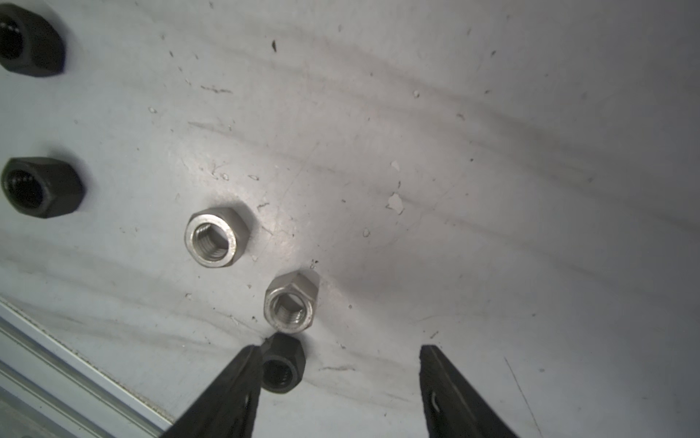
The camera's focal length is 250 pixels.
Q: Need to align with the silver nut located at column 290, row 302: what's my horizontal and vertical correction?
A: To aim the arm at the silver nut located at column 290, row 302, jog it 2.5 cm left and 0.1 cm up.
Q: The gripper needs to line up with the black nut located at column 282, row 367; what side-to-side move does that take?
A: The horizontal offset in the image from the tool tip to the black nut located at column 282, row 367 is 3.0 cm left.
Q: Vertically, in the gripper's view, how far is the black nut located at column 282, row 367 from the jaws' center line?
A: In the tool frame, the up-or-down offset from the tool line to the black nut located at column 282, row 367 is 2.9 cm down.
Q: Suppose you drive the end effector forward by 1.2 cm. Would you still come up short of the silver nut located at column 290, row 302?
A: yep
